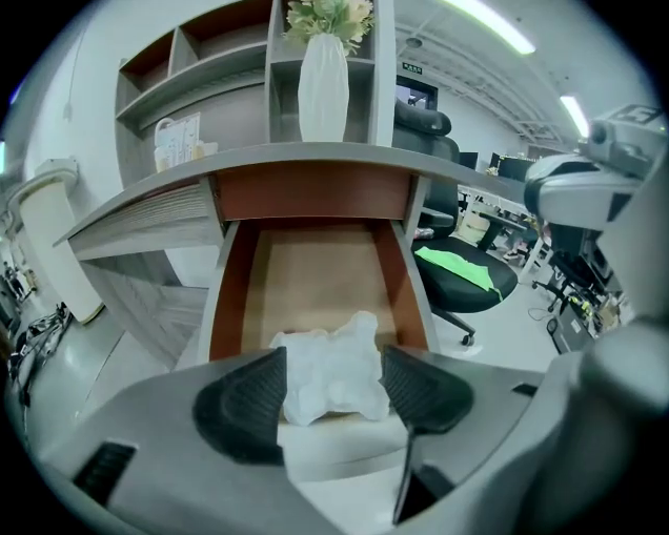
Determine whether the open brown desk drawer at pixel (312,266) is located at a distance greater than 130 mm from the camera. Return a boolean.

true

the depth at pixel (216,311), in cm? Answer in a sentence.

The camera is separated from pixel (216,311) by 11.3 cm.

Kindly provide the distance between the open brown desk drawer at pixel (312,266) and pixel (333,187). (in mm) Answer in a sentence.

Measured point to point, the open brown desk drawer at pixel (312,266) and pixel (333,187) are 103 mm apart.

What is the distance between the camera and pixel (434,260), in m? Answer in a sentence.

The distance from the camera to pixel (434,260) is 0.497 m.

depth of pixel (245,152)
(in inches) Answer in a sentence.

In this image, the depth of pixel (245,152) is roughly 3.1 in.

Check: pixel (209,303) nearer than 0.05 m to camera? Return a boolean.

false

